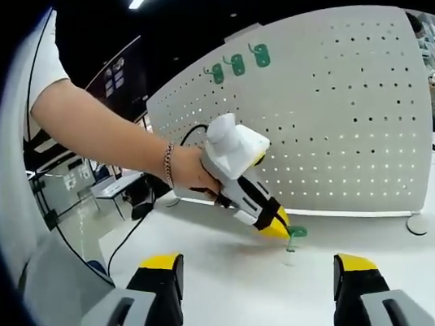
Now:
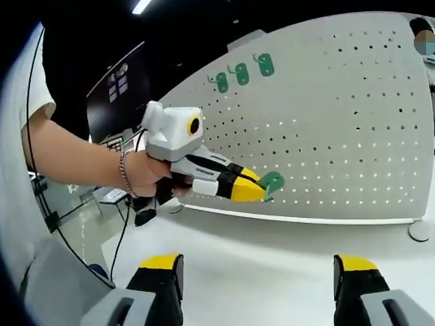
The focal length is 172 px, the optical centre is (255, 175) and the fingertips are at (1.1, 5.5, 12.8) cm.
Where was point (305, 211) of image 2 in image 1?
[302, 203]
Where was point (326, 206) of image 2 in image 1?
[323, 197]
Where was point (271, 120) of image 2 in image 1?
[267, 111]
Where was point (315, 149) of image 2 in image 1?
[312, 140]
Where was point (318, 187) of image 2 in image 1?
[315, 178]
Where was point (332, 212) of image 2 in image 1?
[329, 204]
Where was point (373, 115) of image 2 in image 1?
[370, 106]
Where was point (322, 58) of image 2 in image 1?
[319, 49]
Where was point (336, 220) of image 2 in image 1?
[333, 212]
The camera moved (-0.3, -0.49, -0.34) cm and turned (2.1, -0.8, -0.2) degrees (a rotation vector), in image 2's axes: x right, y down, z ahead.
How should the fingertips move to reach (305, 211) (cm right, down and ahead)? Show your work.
Match in image 1: (302, 203)
Lens distortion: small
Corrected for the turn = (302, 203) rotated by (-2.1, 0.8, 0.2) degrees = (305, 210)
Shift in y = 210 - 211 = -1 px, too small to triangulate
Estimated depth: about 33.6 cm
Right of the camera: about 10.2 cm
Down from the camera: about 7.4 cm
Offset = (right, down, depth) - fingertips = (10.2, 7.4, 33.6) - (1.1, 5.5, 12.8) = (9.1, 1.9, 20.8) cm
Between the fingers? no
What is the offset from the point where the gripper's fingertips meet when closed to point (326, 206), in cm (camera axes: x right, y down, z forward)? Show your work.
Match in image 1: (323, 197)
Lens distortion: small
Corrected for the turn = (323, 197) rotated by (-2.1, 0.8, 0.2) degrees = (326, 204)
Shift in y = 204 - 206 = -2 px, too small to triangulate
Estimated depth: about 30.6 cm
Right of the camera: about 13.6 cm
Down from the camera: about 5.8 cm
Offset = (right, down, depth) - fingertips = (13.6, 5.8, 30.6) - (1.1, 5.5, 12.8) = (12.5, 0.3, 17.8) cm
Between the fingers? no
